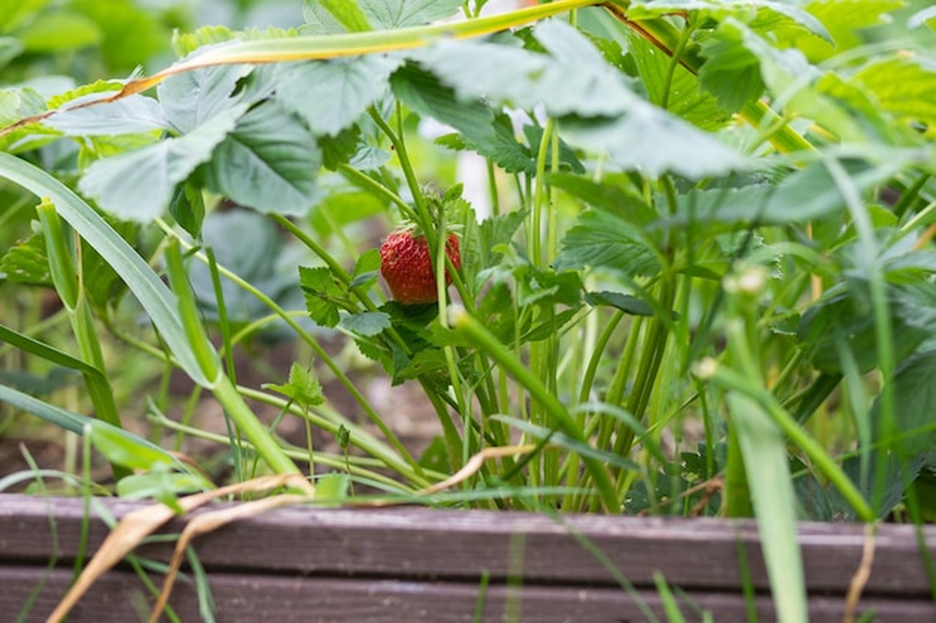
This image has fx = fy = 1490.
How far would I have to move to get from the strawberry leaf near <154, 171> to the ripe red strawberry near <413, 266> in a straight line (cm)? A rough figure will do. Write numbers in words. thirteen centimetres
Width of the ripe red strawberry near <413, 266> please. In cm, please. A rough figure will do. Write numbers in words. three centimetres
